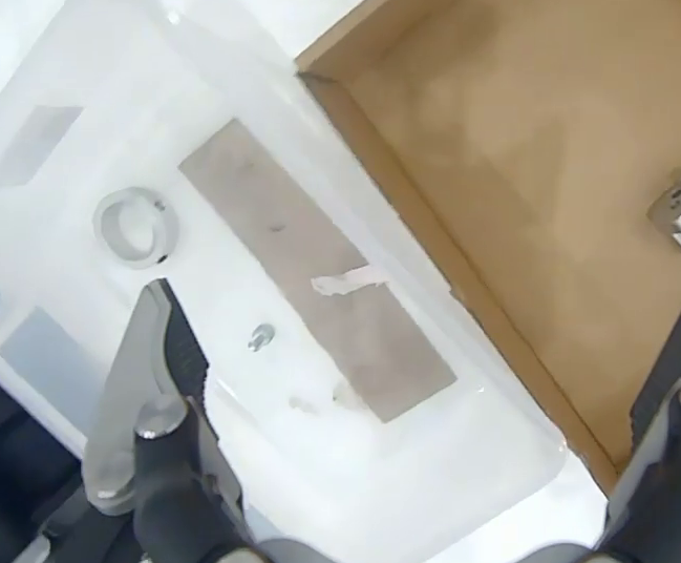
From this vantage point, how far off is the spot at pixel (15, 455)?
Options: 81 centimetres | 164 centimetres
81 centimetres
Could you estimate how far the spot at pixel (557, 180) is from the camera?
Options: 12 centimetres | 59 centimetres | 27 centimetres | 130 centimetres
27 centimetres
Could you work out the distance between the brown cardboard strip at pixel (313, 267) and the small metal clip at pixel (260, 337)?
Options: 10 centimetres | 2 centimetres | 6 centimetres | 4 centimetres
6 centimetres
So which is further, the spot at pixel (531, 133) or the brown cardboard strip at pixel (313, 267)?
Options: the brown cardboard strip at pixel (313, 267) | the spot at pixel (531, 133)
the brown cardboard strip at pixel (313, 267)
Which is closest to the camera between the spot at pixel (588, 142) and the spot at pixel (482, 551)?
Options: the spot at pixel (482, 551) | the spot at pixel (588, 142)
the spot at pixel (588, 142)
